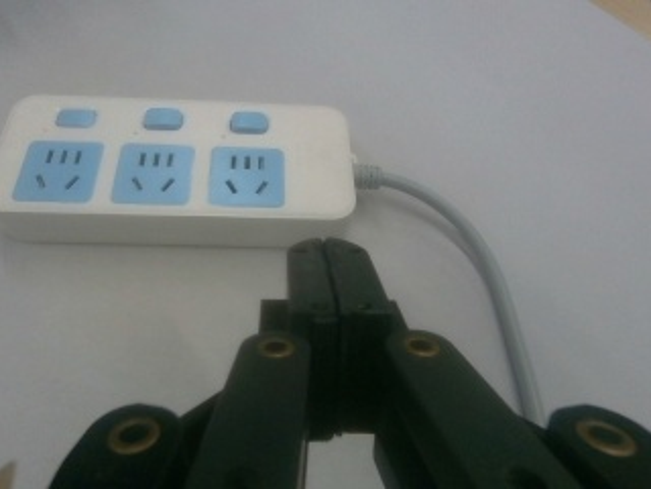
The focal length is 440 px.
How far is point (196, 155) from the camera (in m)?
0.208
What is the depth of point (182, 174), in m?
0.203
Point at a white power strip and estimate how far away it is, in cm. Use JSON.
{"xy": [119, 170], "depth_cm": 20.1}
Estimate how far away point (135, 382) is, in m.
0.186
